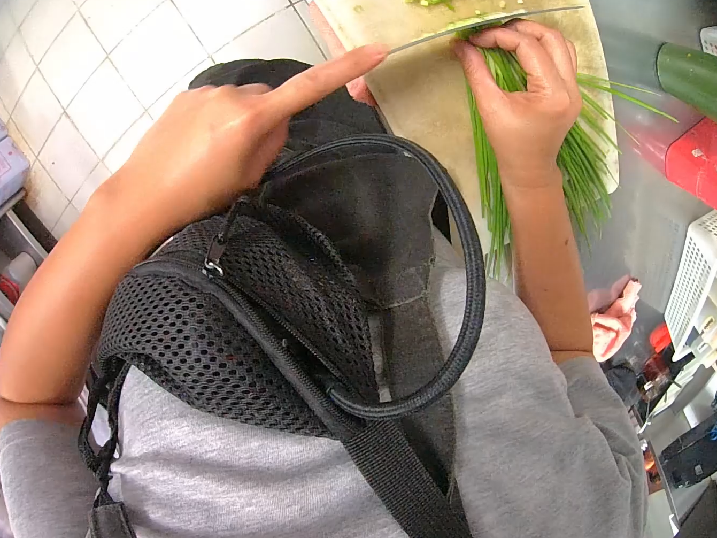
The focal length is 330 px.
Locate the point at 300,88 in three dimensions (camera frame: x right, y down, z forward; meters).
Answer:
(-0.031, -0.095, 0.153)

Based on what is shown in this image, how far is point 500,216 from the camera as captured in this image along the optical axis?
11.61 inches

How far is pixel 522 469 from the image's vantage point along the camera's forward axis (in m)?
0.12

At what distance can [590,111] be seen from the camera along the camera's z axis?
0.759 feet

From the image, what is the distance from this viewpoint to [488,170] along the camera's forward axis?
27.0 cm

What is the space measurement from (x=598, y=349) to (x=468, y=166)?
1.411 ft

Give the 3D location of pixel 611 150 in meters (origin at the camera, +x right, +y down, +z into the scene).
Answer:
(0.270, -0.137, 0.261)

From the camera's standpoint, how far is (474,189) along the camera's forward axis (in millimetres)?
285

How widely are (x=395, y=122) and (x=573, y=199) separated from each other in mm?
211

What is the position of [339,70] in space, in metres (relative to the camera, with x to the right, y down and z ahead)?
(-0.011, -0.110, 0.158)

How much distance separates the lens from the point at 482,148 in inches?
10.08

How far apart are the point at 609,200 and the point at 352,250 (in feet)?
1.04

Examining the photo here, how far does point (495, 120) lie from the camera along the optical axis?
0.20 meters

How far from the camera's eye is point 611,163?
0.881 feet

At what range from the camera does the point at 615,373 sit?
0.57 metres
